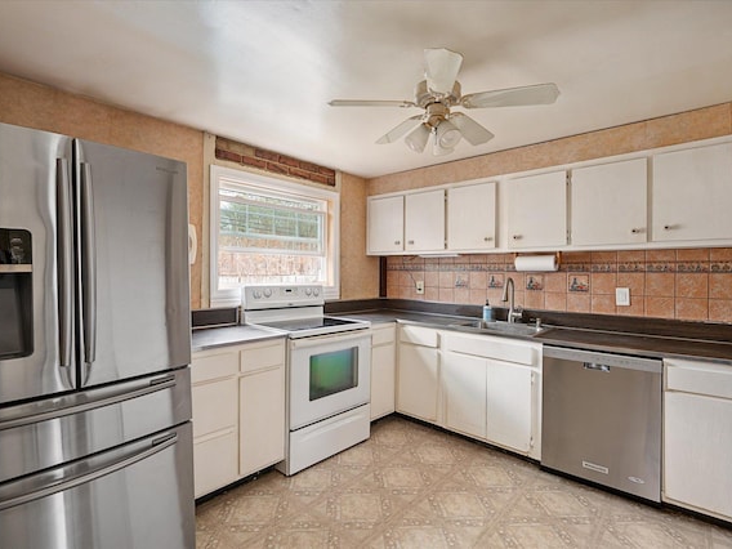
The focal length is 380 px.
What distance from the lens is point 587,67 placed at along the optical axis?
1.86 metres

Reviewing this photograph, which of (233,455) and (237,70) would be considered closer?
(237,70)

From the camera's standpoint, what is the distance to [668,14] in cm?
148

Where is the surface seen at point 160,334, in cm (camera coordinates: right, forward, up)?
(-88, 164, -26)

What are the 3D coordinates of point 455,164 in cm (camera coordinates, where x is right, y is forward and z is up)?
(80, 344, 99)

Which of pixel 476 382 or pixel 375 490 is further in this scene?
pixel 476 382

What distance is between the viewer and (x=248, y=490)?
2305 millimetres

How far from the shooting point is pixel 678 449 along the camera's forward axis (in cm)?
206

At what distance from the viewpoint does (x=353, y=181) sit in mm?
3928

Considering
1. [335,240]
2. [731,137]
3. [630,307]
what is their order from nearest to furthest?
[731,137], [630,307], [335,240]

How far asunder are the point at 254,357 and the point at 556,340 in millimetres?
1890

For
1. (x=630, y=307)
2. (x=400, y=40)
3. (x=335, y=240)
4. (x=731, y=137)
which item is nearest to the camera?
(x=400, y=40)

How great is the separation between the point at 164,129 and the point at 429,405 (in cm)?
280

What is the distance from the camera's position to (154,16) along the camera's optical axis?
4.84 feet

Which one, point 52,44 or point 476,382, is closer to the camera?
point 52,44

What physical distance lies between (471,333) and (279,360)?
141cm

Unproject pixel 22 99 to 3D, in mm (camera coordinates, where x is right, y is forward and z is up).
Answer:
(-1798, 1989, 914)

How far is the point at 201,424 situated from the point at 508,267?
2579 mm

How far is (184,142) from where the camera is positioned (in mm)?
2639

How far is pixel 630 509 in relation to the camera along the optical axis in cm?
214

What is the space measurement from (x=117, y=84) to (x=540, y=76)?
7.22ft

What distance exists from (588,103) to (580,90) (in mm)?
204

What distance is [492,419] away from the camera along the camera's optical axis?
9.01 feet
